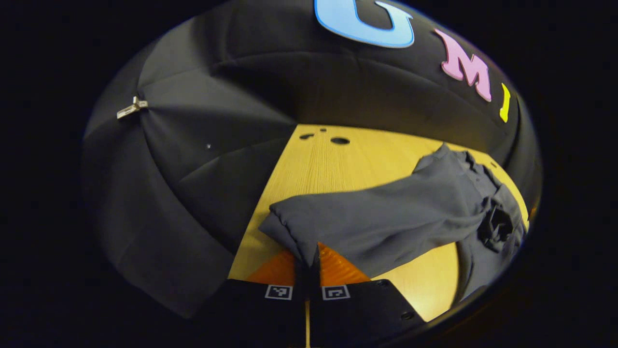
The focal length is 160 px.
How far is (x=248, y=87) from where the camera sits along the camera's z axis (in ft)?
1.170

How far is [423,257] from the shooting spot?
132 millimetres

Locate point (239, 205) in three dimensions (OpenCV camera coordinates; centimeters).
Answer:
(-23.7, 10.9, 48.5)

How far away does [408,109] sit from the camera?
1.271 ft

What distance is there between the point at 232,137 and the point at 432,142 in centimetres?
71.7

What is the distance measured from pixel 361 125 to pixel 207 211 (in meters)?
0.610

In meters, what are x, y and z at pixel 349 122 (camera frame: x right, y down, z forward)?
(0.136, -0.211, 0.477)

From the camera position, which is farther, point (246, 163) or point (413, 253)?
point (246, 163)

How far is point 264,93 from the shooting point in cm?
38.5

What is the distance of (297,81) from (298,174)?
0.998 feet

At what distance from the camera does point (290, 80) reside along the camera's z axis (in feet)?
1.157

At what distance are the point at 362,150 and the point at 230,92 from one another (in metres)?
0.415

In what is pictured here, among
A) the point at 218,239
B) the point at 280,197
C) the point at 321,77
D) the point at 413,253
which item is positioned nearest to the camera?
the point at 413,253

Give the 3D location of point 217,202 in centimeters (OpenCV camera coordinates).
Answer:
(-29.2, 9.0, 43.2)

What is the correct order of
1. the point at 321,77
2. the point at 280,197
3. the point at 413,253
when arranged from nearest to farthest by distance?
the point at 413,253, the point at 280,197, the point at 321,77

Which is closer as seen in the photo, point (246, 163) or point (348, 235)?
point (348, 235)

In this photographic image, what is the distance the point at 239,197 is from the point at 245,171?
0.333 feet

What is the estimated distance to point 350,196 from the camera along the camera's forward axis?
217 millimetres

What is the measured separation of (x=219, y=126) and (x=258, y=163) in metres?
0.186

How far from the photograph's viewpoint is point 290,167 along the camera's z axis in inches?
12.29

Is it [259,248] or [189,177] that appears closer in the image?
[259,248]

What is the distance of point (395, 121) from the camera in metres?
0.441

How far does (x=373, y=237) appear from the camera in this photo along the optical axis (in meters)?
0.158
